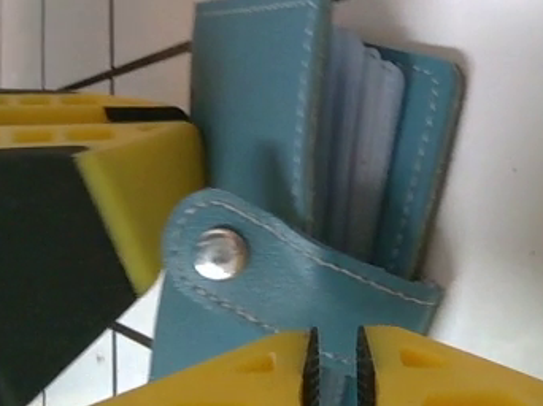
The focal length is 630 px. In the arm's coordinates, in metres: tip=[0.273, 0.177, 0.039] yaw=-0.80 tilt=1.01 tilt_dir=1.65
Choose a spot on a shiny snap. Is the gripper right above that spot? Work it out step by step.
Shiny snap: at (221, 252)
Where the gripper would land: (474, 330)
Error right in the image ≈ -0.028 m
Error up in the image ≈ 0.014 m
Image right, in the arm's axes = (cos(yaw), sin(yaw)) = (cos(-0.80), sin(-0.80)) = (0.697, -0.717)
Image up, in the arm's axes = (-sin(yaw), cos(yaw)) = (0.717, 0.697)
Move = error right × image right + error up × image up = -0.028 × (0.697, -0.717) + 0.014 × (0.717, 0.697) = (-0.009, 0.030) m
New position = tip + move = (0.273, 0.177) + (-0.009, 0.030) = (0.264, 0.207) m
Length of the move = √((-0.009)² + 0.030²) = 0.031 m
Lined up (within 0.02 m)? 0.031 ≥ 0.02, so no
